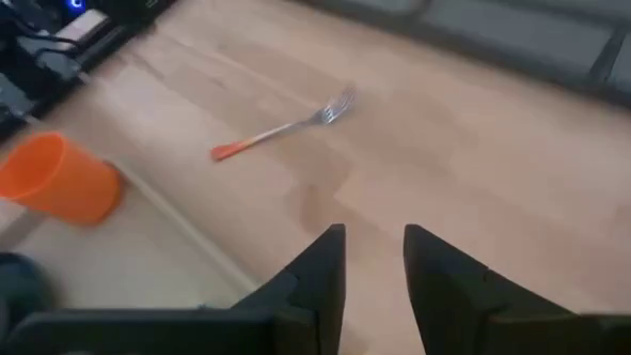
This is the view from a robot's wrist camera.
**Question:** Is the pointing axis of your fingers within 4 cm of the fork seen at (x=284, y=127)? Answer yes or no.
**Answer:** no

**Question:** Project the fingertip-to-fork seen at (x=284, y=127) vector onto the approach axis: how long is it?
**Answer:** 34.9 cm

